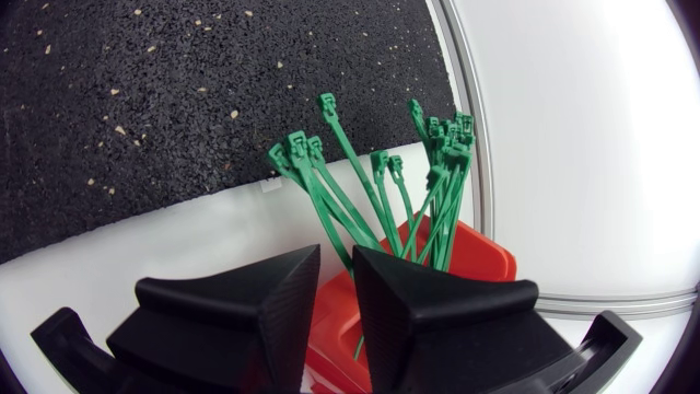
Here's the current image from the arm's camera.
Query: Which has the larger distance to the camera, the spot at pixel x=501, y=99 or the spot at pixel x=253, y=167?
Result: The spot at pixel x=501, y=99.
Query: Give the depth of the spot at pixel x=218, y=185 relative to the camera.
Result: 4.7 inches.
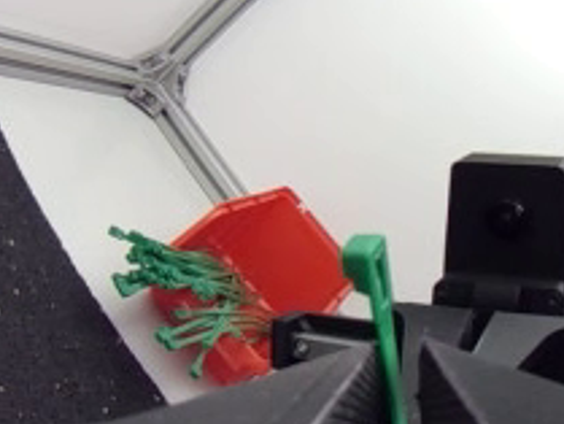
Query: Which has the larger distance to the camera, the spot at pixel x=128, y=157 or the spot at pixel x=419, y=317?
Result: The spot at pixel x=128, y=157.
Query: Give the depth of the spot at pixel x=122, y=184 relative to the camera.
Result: 27.4 inches.
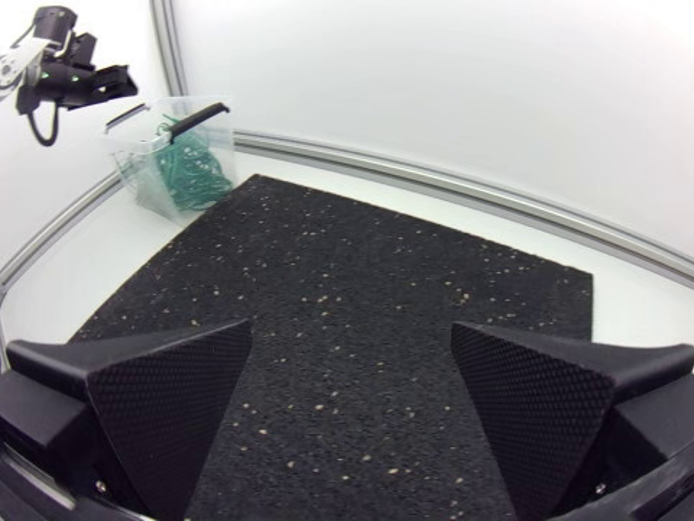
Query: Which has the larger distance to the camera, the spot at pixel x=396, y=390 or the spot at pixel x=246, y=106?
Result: The spot at pixel x=246, y=106.
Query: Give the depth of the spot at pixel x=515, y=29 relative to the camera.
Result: 12.7 inches.
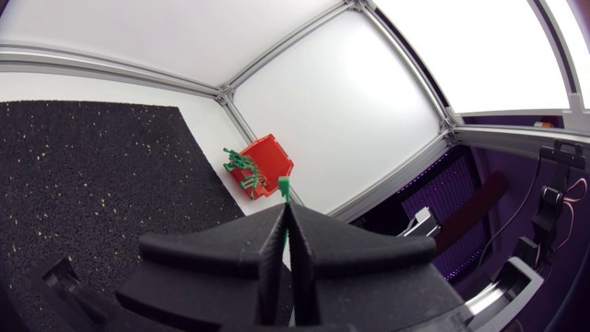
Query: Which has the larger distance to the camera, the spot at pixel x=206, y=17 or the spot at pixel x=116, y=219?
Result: The spot at pixel x=206, y=17.
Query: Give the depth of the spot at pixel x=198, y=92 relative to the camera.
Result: 27.4 inches.
